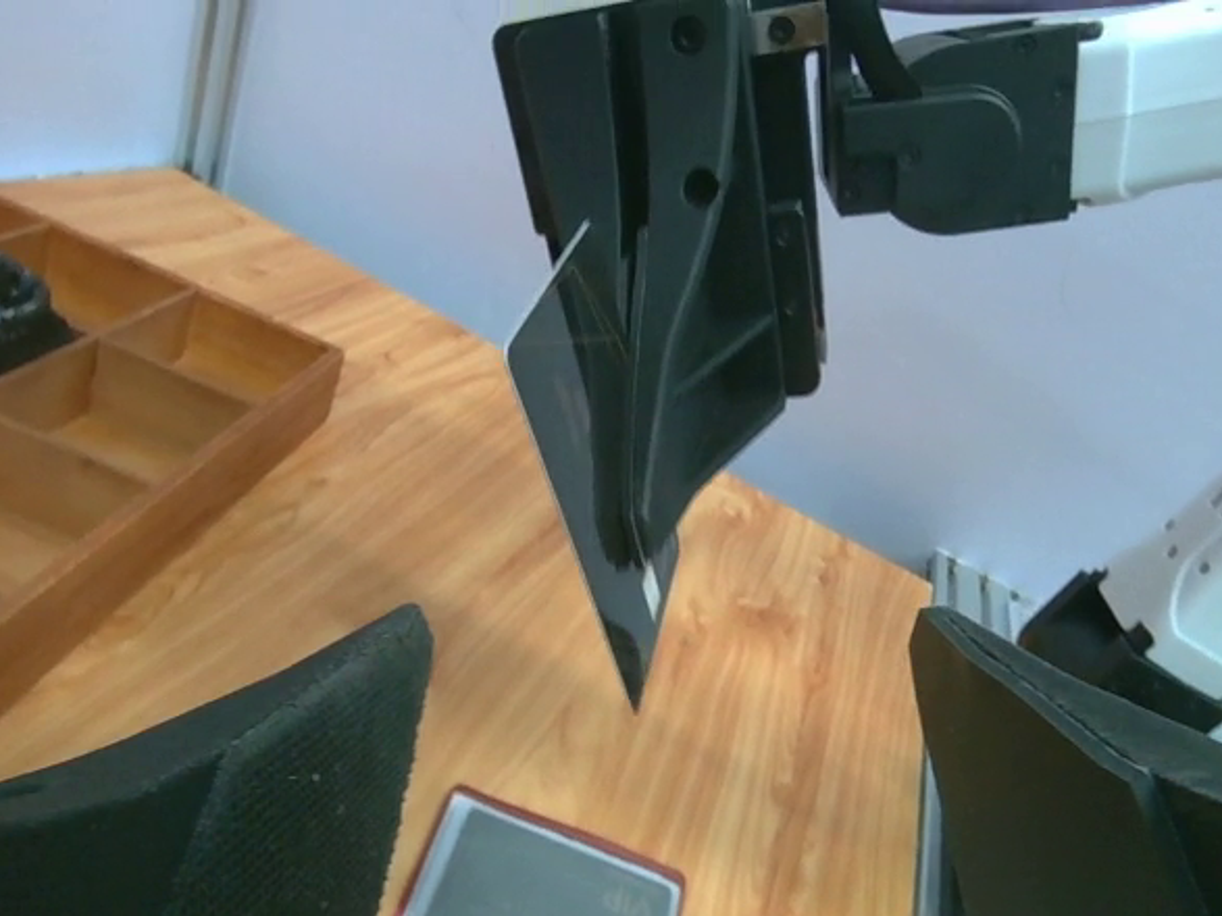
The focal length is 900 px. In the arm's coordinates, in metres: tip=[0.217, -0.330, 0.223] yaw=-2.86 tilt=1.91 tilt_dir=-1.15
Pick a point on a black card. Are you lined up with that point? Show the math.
Black card: pixel (542, 906)
Going straight down, the gripper lands: below the image
Offset right in the image ≈ 0.026 m
Offset up in the image ≈ 0.090 m
Image right, in the arm's axes = (cos(yaw), sin(yaw)) = (cos(-2.86), sin(-2.86)) = (-0.961, -0.278)
Image up, in the arm's axes = (-sin(yaw), cos(yaw)) = (0.278, -0.961)
Move = offset right × image right + offset up × image up = 0.026 × (-0.961, -0.278) + 0.090 × (0.278, -0.961) = (0.000, -0.094) m
New position = tip + move = (0.217, -0.330) + (0.000, -0.094) = (0.217, -0.424) m
Distance to move = √(0.000² + (-0.094)²) = 0.094 m
Lined up (within 0.02 m)? 0.094 ≥ 0.02, so no
